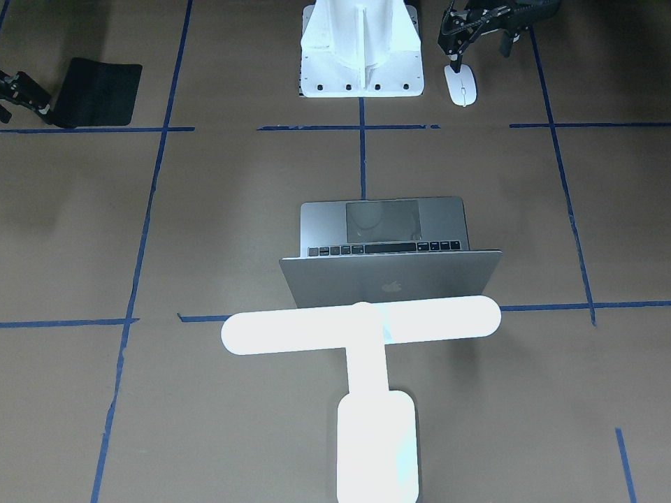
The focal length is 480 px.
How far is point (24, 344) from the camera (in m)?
0.79
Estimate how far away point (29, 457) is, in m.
0.72
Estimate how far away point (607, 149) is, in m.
1.01
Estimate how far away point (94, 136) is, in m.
0.96
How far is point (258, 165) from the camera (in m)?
0.95
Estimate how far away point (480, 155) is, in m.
0.98
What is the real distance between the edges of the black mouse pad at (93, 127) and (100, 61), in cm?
16.3
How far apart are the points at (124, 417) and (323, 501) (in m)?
0.34
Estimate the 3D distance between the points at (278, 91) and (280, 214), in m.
0.29
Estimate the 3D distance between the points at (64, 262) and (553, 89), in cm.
102.4
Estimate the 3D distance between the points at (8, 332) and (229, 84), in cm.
61.4
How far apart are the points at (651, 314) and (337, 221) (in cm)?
58.8
